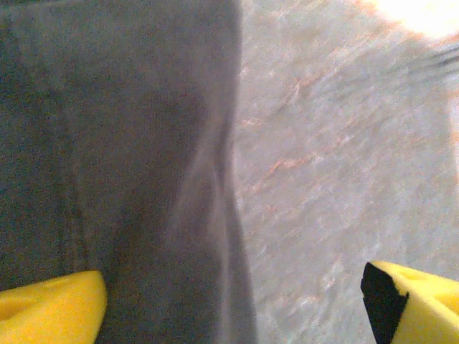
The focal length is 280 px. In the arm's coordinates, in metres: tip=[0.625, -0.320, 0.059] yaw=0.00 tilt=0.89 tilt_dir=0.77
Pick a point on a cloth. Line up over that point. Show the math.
Cloth: pixel (118, 89)
Going straight down, the gripper lands at: (177, 262)
Error right in the picture ≈ -0.027 m
Error up in the picture ≈ 0.069 m
Picture right, in the arm's axes = (cos(yaw), sin(yaw)) = (cos(0.00), sin(0.00)) = (1.000, 0.000)
Picture up, in the arm's axes = (-sin(yaw), cos(yaw)) = (0.000, 1.000)
Move = error right × picture right + error up × picture up = -0.027 × (1.000, 0.000) + 0.069 × (0.000, 1.000) = (-0.027, 0.069) m
Target = tip + move = (0.625, -0.320) + (-0.027, 0.069) = (0.598, -0.251) m
Length of the move = √((-0.027)² + 0.069²) = 0.074 m
Already lined up (within 0.02 m)? 0.074 ≥ 0.02, so no
